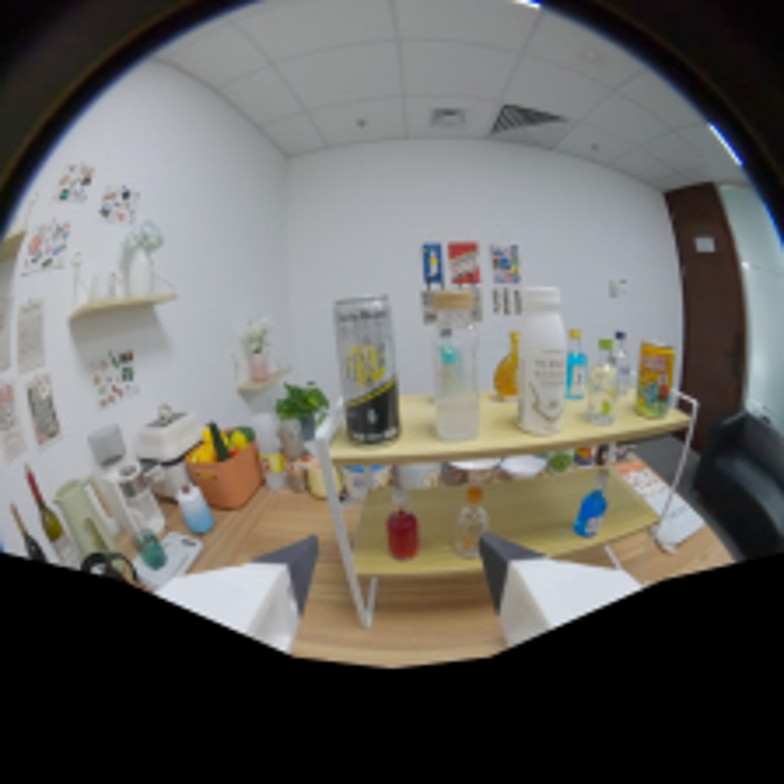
Input: Where in the image do you see the dark tall can-like container, and how far from the camera (in centimeters)? Answer "none" if you can't see it.
Output: column 369, row 369, 27.6 centimeters
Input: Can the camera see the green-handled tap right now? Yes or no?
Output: no
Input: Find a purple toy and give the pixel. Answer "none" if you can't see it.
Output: none
Input: Does this frame include the small red bottle? Yes or no?
Output: yes
Input: Find a wooden counter. Give the pixel, then the depth in centimeters. Answer "none" if you can't see it.
Output: column 421, row 614, 40.4 centimeters
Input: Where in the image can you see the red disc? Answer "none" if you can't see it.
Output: none
Input: Where in the image can you see a green plant? Answer "none" if you can't see it.
Output: column 302, row 407
